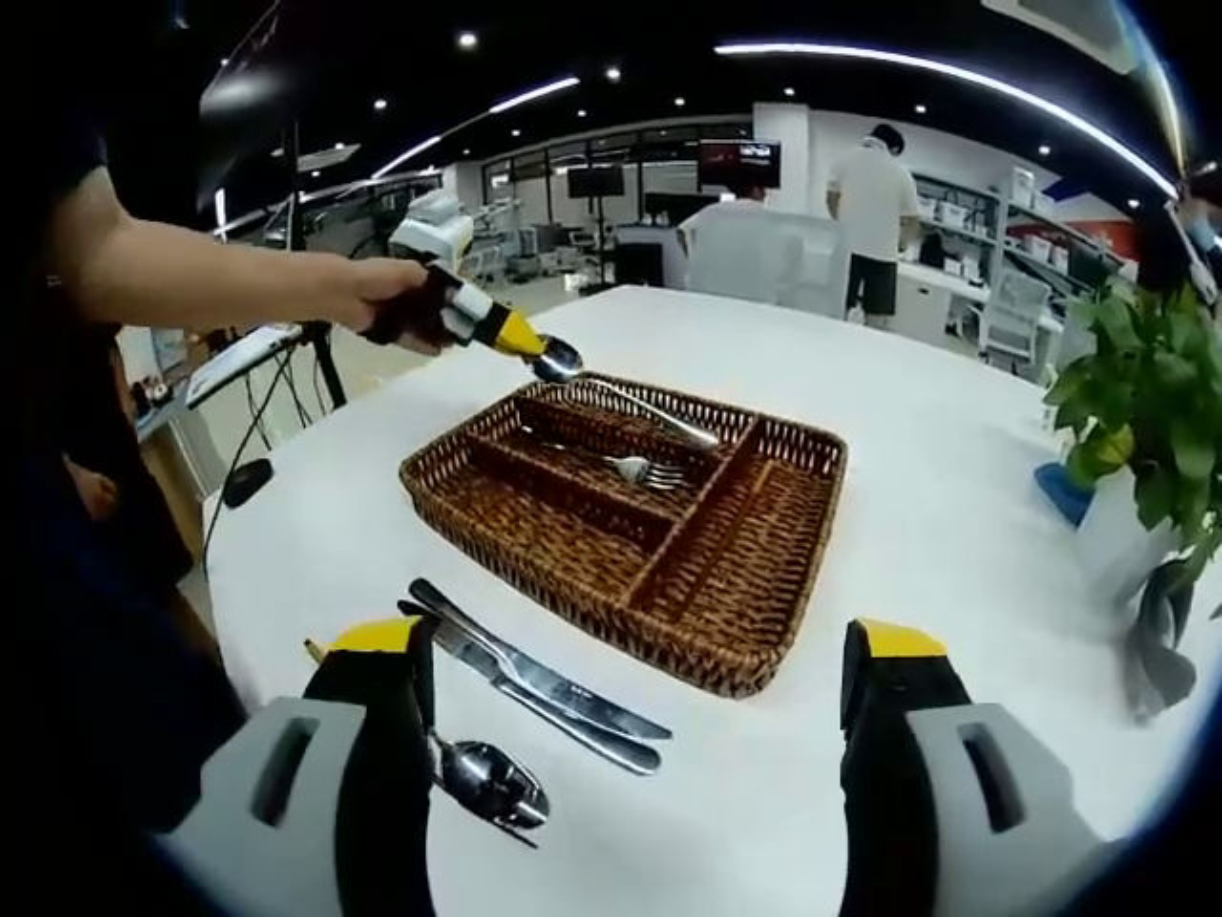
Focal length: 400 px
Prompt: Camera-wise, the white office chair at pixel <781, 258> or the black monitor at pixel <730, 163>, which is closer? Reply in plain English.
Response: It looks like the white office chair is nearer.

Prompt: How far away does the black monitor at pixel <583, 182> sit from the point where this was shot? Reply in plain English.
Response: Close to 3.392 m.

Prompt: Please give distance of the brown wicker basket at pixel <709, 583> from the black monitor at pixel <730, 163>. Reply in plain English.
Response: Just about 2.987 m.

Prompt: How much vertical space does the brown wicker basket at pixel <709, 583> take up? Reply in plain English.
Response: Its top is 0.052 m up.

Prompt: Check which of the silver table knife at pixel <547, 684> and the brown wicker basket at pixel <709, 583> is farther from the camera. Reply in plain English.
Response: Farther: the brown wicker basket

